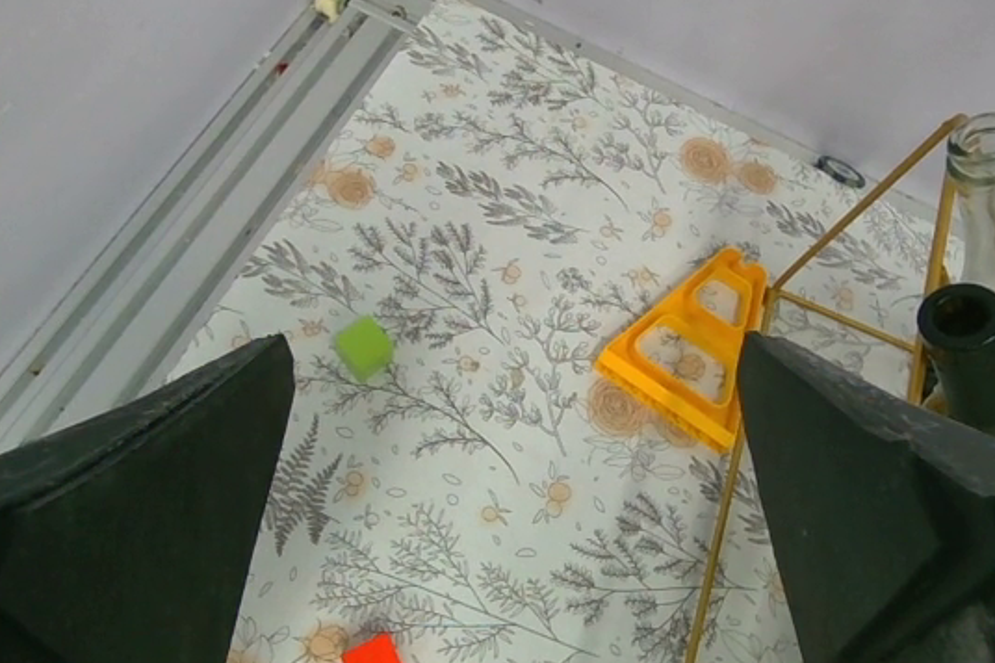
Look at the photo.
Looking at the gripper, is the green cube off to its left or its right? left
The green cube: how far in front of the fingers, along the direction the hand points? In cm, please. 17.6
